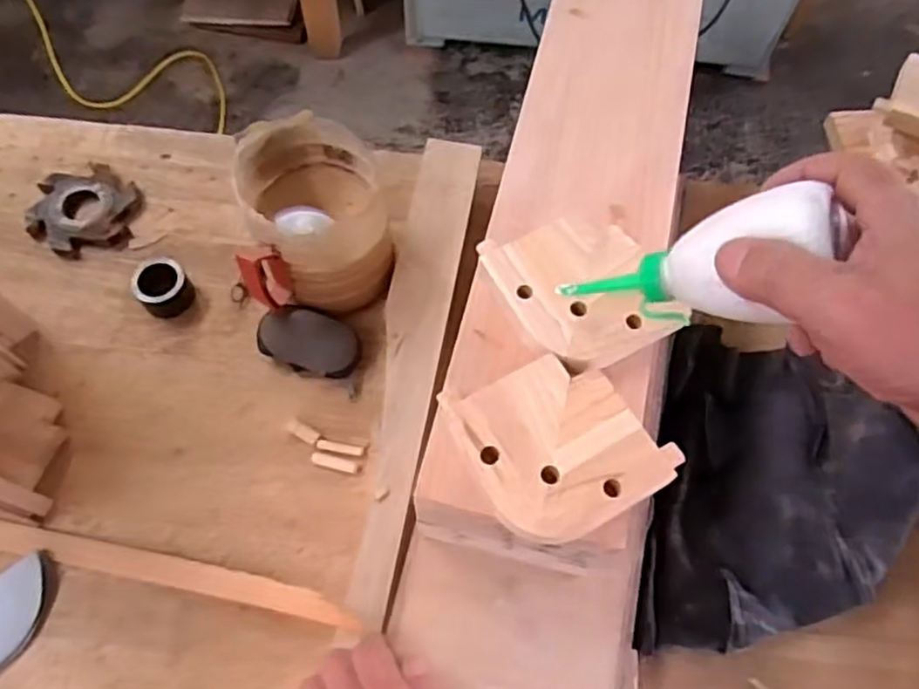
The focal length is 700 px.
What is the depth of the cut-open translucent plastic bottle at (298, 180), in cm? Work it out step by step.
Edges: (309, 110), (309, 307)
Physical span ≈ 17.3 cm
Span in the image = 307 − 110 = 197 px
Distance from the camera = focal length × physical span ÷ span in the image = 700 × 17.3 ÷ 197 = 61.5 cm
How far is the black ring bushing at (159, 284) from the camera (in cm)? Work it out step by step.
Edges: (130, 289), (195, 289)
Physical span ≈ 6.0 cm
Span in the image = 195 − 130 = 65 px
Distance from the camera = focal length × physical span ÷ span in the image = 700 × 6.0 ÷ 65 = 64.6 cm
